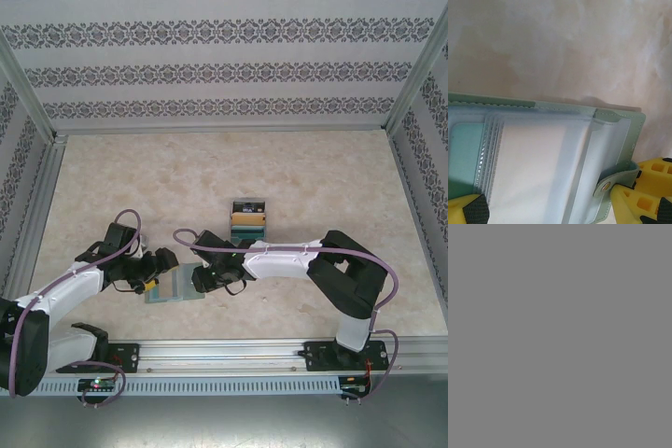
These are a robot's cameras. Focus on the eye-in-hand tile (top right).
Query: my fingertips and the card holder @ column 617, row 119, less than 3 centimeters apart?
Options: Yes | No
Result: No
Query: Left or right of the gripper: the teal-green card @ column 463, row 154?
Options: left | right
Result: left
